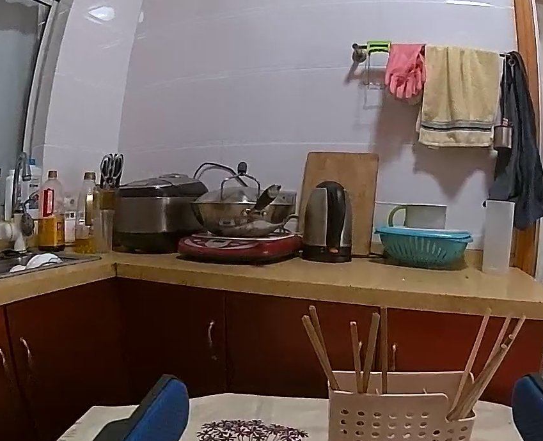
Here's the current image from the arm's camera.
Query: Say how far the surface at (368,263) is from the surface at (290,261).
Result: Close to 22.4 cm.
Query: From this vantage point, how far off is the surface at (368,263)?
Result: 109.7 cm.
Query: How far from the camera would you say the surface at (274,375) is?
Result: Roughly 85.9 cm.
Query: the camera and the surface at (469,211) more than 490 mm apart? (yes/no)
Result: Yes
